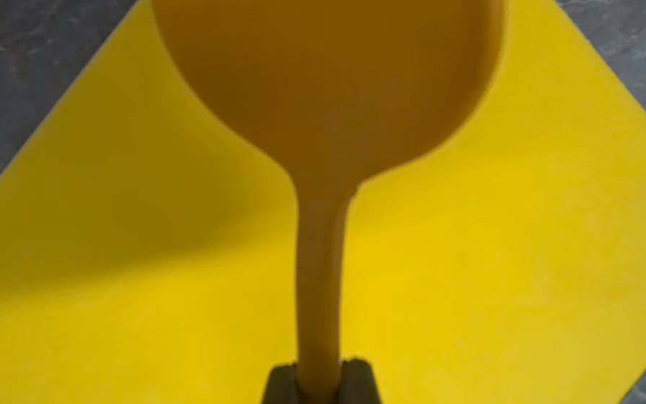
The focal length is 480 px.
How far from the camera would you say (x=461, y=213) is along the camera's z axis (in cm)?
15.0

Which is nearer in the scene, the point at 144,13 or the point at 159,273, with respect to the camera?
the point at 144,13

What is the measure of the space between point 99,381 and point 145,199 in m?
0.049

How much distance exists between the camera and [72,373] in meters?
0.136

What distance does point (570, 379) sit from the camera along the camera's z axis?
0.589 feet

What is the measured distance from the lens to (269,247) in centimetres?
13.8

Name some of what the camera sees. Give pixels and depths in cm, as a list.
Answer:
- yellow paper napkin (95, 329): 13.4 cm

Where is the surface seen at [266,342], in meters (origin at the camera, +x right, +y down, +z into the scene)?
(-0.016, 0.036, 0.146)

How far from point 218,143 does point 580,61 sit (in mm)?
110

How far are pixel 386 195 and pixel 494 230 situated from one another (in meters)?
0.038

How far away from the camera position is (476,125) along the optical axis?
0.143 metres

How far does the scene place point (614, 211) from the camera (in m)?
0.164

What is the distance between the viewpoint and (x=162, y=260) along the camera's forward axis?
0.132 metres

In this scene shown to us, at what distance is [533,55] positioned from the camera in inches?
5.55

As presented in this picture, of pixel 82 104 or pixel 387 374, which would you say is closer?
pixel 82 104

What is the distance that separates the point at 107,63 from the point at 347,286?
8.7cm

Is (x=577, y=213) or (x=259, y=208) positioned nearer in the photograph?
(x=259, y=208)

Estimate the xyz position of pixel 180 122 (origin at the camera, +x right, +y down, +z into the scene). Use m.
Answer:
(-0.037, -0.020, 0.122)
